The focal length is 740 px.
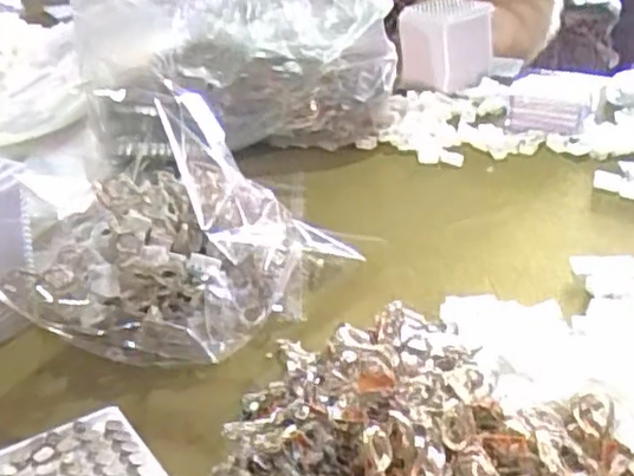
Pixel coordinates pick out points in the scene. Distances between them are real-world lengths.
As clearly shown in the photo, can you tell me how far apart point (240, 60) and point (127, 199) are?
34.5cm

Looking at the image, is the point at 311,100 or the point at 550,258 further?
the point at 311,100

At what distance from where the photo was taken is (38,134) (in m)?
0.95

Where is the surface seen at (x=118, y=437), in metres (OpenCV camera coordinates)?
(-0.117, 0.118, 0.436)

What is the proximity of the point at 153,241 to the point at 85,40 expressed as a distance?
382mm

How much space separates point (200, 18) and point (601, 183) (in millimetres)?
519

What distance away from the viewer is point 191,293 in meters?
0.55

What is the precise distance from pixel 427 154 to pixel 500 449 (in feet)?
1.93

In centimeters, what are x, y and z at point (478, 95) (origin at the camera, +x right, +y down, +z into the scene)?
(23.9, -21.3, 110.0)

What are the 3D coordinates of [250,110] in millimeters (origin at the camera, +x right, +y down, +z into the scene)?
(-83, -158, 904)

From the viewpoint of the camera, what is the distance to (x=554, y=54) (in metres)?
2.76

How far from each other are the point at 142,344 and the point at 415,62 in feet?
2.47

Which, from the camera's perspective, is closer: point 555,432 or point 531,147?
point 555,432

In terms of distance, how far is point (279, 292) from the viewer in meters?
0.62

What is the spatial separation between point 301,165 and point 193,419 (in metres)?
0.49

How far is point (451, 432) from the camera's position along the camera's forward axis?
40.1 centimetres

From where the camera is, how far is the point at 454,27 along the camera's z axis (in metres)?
1.06

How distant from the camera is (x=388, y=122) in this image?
0.99 m

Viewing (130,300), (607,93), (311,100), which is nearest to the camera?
(130,300)

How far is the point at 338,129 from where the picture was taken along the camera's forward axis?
3.021ft

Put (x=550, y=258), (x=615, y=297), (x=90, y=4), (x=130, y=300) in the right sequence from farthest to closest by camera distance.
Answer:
(x=90, y=4) > (x=550, y=258) > (x=615, y=297) > (x=130, y=300)

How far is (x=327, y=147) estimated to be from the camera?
0.94 meters

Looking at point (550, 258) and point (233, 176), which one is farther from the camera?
point (550, 258)
